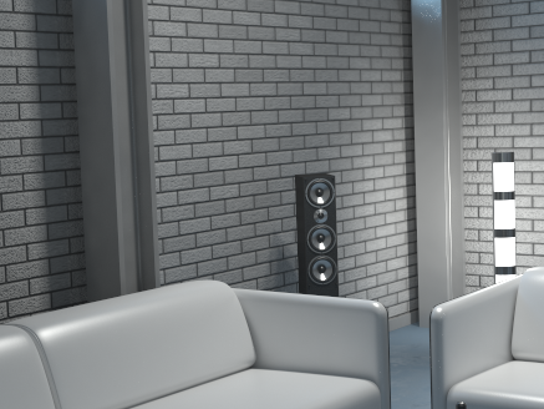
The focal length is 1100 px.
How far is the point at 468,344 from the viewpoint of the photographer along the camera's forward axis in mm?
4070

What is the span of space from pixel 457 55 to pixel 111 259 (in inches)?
123

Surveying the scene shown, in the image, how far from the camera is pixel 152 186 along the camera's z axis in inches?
182

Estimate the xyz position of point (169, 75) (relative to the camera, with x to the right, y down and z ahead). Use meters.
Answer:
(-0.48, -0.60, 5.15)

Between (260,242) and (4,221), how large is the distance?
171cm

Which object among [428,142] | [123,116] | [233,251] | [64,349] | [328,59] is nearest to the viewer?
[64,349]

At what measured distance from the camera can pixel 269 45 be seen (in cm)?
576

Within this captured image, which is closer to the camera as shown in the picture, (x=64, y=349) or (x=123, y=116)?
(x=64, y=349)

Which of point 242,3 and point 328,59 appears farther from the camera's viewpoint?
point 328,59

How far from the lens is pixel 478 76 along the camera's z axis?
6.86m

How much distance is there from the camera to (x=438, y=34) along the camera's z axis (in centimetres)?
664

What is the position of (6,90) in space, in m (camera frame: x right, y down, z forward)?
(-1.06, -0.46, 4.37)

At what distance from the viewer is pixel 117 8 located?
180 inches

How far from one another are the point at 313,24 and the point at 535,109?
152cm

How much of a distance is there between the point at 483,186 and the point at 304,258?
191 cm

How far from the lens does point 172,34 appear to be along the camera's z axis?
5152 mm

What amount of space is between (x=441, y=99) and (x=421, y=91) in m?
0.14

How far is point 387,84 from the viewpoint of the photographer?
22.1 ft

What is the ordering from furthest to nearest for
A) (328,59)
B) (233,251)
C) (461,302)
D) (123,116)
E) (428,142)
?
(428,142)
(328,59)
(233,251)
(123,116)
(461,302)

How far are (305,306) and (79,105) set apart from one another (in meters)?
1.26

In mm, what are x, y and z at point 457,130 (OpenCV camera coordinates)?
(1135, -455, 6857)

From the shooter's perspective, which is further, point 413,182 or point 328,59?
point 413,182

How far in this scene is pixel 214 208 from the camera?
214 inches
